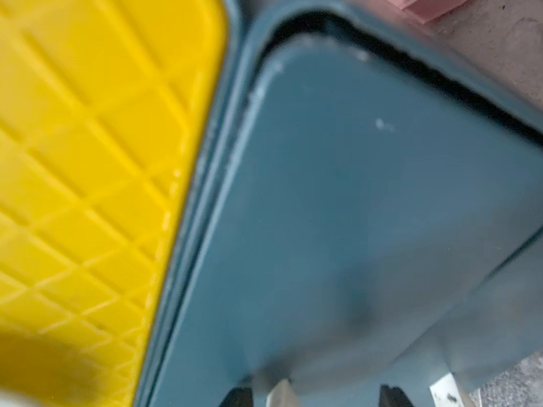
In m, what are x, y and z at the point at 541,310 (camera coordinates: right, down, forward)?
(0.089, 0.033, 0.094)

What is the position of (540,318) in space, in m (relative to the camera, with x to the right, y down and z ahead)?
(0.093, 0.037, 0.099)

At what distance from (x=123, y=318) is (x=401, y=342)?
0.07m

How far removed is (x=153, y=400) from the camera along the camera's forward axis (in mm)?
93

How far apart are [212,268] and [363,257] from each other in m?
0.03

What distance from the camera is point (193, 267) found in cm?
6.3

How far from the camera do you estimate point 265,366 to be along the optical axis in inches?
3.48

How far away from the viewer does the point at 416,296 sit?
0.250ft

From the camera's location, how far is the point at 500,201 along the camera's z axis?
5.9cm

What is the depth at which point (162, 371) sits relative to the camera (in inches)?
3.33

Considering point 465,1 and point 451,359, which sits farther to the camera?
point 465,1

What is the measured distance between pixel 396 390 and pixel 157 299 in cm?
6.6

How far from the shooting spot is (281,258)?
0.203 ft

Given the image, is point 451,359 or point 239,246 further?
point 451,359

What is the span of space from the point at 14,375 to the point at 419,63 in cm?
10.0

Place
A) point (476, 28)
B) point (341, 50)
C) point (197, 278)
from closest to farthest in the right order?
1. point (341, 50)
2. point (197, 278)
3. point (476, 28)

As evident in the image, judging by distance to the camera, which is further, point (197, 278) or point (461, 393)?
point (461, 393)

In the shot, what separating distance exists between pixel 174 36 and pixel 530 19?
199 mm

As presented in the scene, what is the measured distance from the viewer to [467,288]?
0.251ft

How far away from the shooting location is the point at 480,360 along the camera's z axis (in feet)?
0.38

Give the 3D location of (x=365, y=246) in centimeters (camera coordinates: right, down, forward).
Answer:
(1.9, 0.8, 6.2)

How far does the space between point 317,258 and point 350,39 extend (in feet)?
0.12

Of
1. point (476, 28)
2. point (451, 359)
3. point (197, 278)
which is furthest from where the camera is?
point (476, 28)
